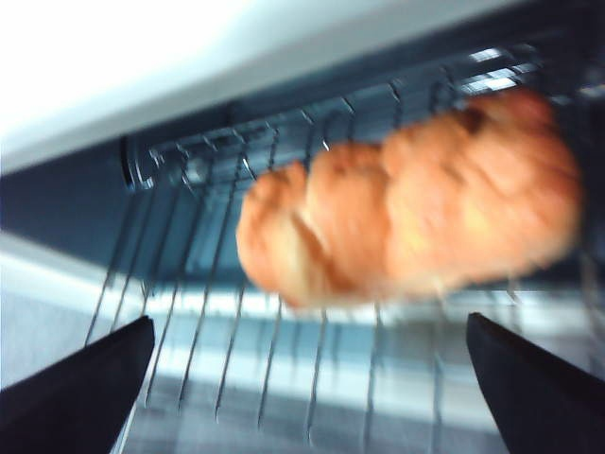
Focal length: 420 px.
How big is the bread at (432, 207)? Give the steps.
Physical size ~ 10.0 cm
Edges: (246, 271), (573, 160)
Size in pixels = sqrt((573 - 246)**2 + (271 - 160)**2) = 345 px
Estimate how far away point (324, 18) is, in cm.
7.9
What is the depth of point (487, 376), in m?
0.109
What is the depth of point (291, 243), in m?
0.131
